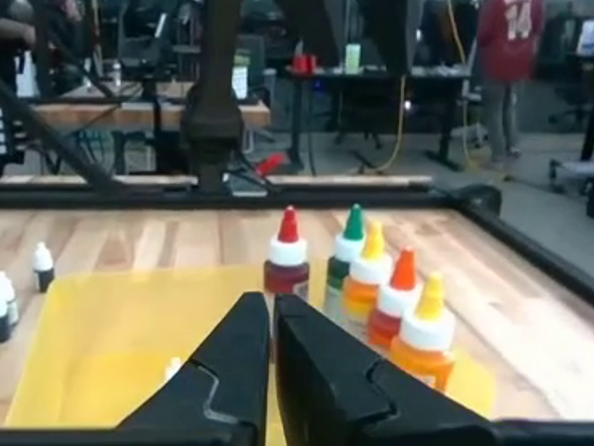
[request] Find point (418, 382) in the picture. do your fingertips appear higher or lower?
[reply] Higher.
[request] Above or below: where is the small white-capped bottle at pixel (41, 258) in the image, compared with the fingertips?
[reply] Above.
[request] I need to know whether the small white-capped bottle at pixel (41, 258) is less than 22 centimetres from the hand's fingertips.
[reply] No.
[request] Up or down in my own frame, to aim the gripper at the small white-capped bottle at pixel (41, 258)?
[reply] Down.
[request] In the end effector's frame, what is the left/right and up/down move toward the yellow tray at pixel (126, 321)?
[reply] Left: 9.1 centimetres, then down: 15.5 centimetres.
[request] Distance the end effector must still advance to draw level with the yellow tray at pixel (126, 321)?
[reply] 26.6 centimetres.
